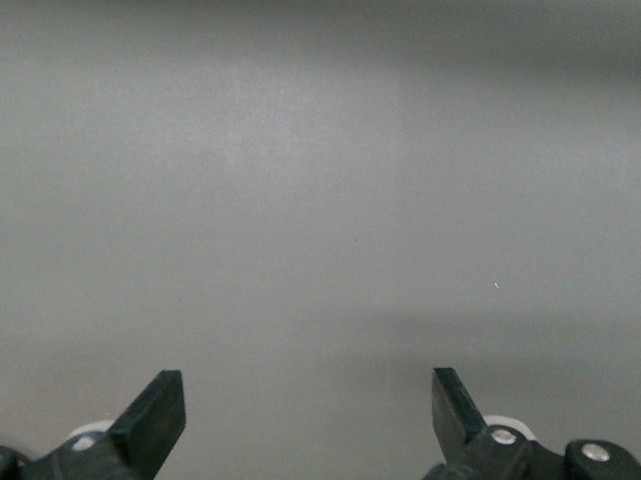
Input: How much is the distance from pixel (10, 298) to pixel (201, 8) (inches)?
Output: 18.1 inches.
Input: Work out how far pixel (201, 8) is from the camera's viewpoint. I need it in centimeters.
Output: 54.0 centimeters.
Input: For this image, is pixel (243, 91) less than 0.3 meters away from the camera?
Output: No.
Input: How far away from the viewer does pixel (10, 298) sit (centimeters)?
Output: 58.6 centimeters.
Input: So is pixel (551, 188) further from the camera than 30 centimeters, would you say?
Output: Yes.
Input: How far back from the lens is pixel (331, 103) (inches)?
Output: 21.2 inches.
